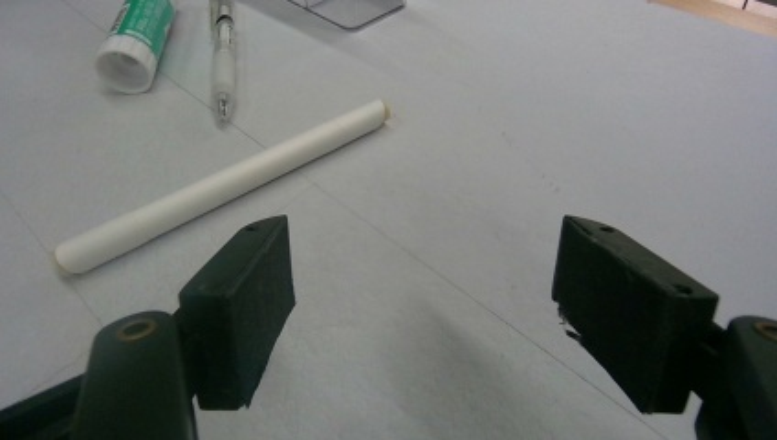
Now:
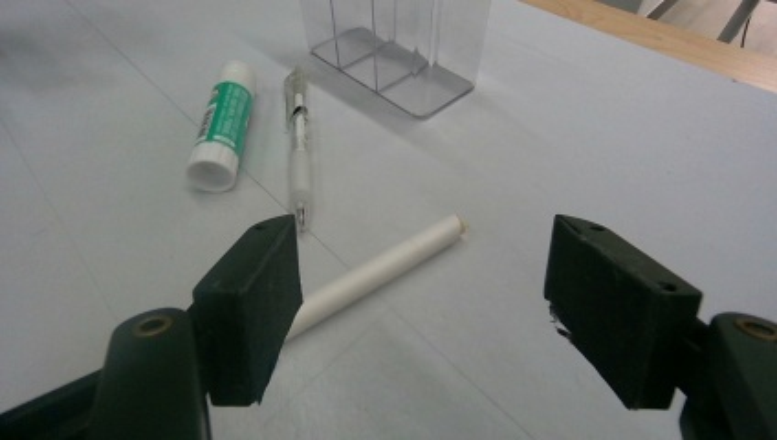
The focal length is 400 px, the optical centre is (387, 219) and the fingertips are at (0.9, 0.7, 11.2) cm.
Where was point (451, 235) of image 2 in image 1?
[375, 120]
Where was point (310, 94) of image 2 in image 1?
[237, 10]
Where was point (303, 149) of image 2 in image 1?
[227, 51]
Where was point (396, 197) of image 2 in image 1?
[323, 93]
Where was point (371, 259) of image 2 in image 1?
[291, 138]
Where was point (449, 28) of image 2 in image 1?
out of view
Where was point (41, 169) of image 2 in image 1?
out of view
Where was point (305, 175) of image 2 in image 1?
[229, 73]
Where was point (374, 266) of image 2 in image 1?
[294, 142]
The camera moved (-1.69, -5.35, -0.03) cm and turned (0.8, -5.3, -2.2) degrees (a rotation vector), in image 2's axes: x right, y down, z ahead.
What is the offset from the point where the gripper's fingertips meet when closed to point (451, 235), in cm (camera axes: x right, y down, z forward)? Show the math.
Same point in image 1: (375, 120)
Lens distortion: small
With the camera's turn undone = (375, 120) rotated by (-0.8, 5.3, 2.2) degrees = (416, 126)
Shift in y = 126 - 235 = -109 px
Pixels from centre = 126 - 219 = -93 px
Depth = (focal length * move down - pixels from centre * move ahead) / shift = (400 * (-5.35) - (-93) * (-0.03)) / (-109) = (-2140 - 2.79) / (-109) = -2142.79 / (-109) = 19.7 cm
Right of the camera = (x - centre x) * depth / focal length = (451 - 387) * 19.7 / 400 = 3.2 cm
Down from the camera = (y - centre y) * depth / focal length = (235 - 219) * 19.7 / 400 = 0.8 cm
From the fingertips = (right, down, depth) - fingertips = (3.2, 0.8, 19.7) - (0.9, 0.7, 11.2) = (2.3, 0.1, 8.5) cm
Is that point where the fingertips would close? no
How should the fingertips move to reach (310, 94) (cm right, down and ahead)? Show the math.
Same point in image 1: (237, 10)
Lens distortion: small
With the camera's turn undone = (237, 10) rotated by (-0.8, 5.3, 2.2) degrees = (286, 18)
Shift in y = 18 - 94 = -76 px
Pixels from centre = 18 - 219 = -201 px
Depth = (focal length * move down - pixels from centre * move ahead) / shift = (400 * (-5.35) - (-201) * (-0.03)) / (-76) = (-2140 - 6.03) / (-76) = -2146.03 / (-76) = 28.2 cm
Right of the camera = (x - centre x) * depth / focal length = (310 - 387) * 28.2 / 400 = -5.4 cm
Down from the camera = (y - centre y) * depth / focal length = (94 - 219) * 28.2 / 400 = -8.8 cm
From the fingertips = (right, down, depth) - fingertips = (-5.4, -8.8, 28.2) - (0.9, 0.7, 11.2) = (-6.3, -9.5, 17.0) cm
Is that point where the fingertips would close? no
